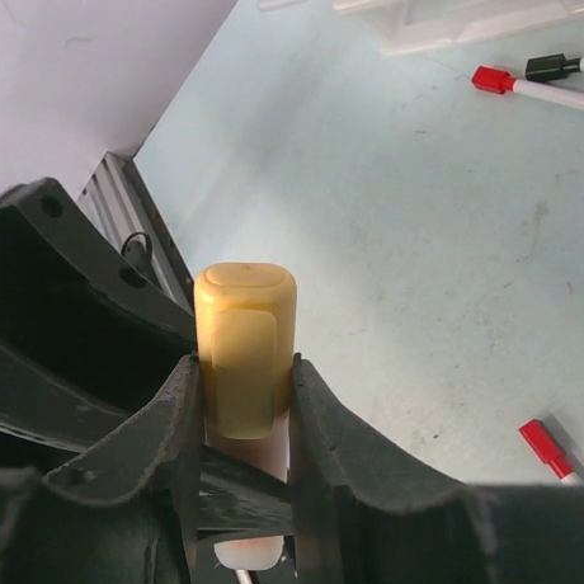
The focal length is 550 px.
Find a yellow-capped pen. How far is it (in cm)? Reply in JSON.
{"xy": [244, 291], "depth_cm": 12.1}
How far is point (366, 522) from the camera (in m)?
0.052
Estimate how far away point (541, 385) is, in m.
0.327
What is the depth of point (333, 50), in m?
0.531
